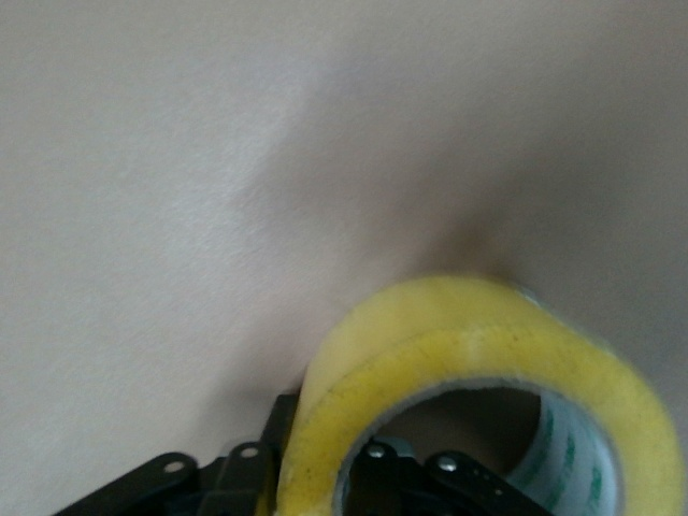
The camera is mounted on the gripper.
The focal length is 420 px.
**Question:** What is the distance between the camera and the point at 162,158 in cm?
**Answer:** Approximately 13.9 centimetres.

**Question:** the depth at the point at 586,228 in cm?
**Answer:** Approximately 14.2 centimetres.

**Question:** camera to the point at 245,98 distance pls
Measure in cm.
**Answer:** Approximately 13.5 centimetres.

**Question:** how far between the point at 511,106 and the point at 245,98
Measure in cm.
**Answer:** Approximately 8.6 centimetres.

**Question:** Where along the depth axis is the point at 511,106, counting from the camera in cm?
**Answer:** Approximately 13.4 centimetres.

